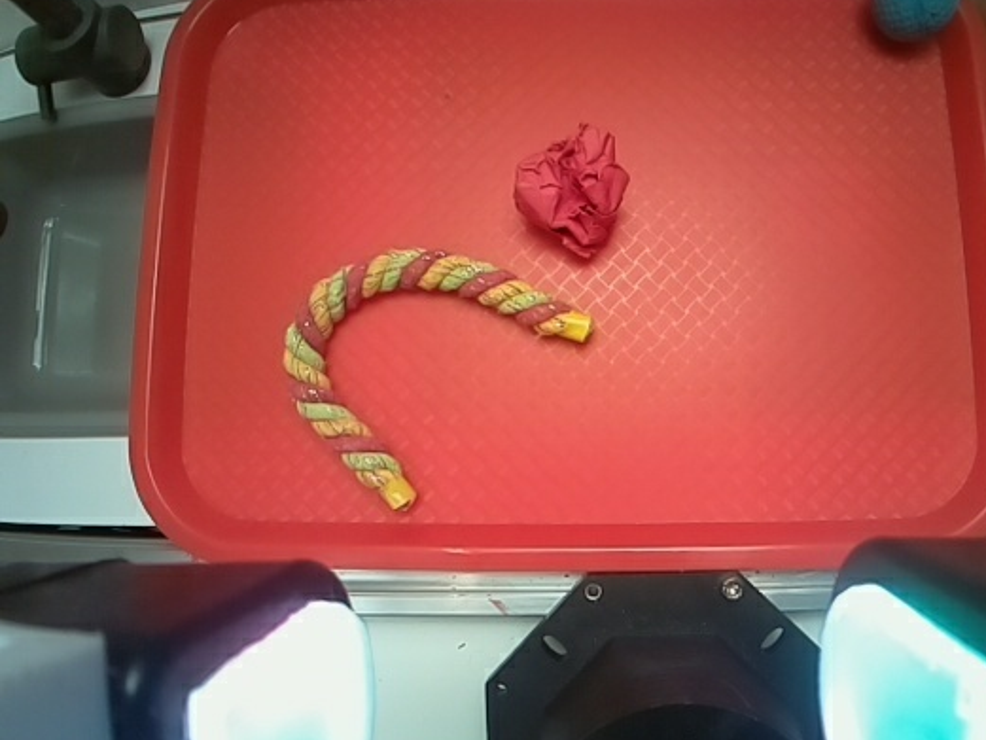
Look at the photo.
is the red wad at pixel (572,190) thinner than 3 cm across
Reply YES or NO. NO
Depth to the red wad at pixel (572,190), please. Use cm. 26.6 cm
